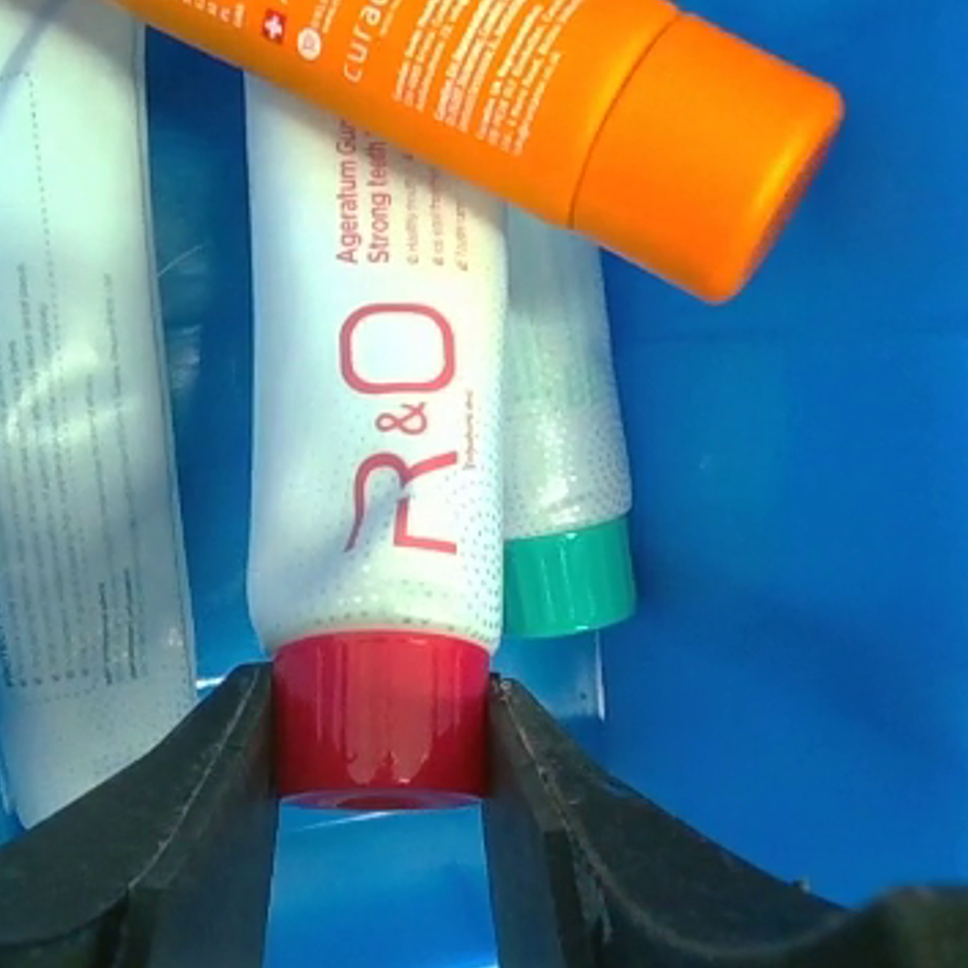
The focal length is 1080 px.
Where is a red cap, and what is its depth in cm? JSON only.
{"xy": [378, 709], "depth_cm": 12.7}
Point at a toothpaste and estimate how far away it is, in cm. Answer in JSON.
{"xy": [9, 94], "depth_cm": 17.1}
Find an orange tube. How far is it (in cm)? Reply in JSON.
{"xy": [518, 66], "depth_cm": 12.3}
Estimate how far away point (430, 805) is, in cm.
13.0
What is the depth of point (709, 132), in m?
0.119
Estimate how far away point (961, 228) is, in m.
0.116
